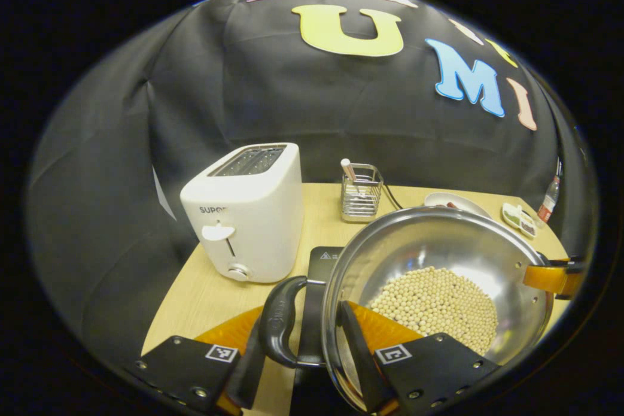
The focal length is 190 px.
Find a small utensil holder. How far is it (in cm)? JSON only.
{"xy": [359, 191], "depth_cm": 38.0}
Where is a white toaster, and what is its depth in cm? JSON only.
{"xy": [242, 197], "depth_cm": 17.4}
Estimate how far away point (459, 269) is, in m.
0.192
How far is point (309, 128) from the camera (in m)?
0.501
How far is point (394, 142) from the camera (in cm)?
51.8
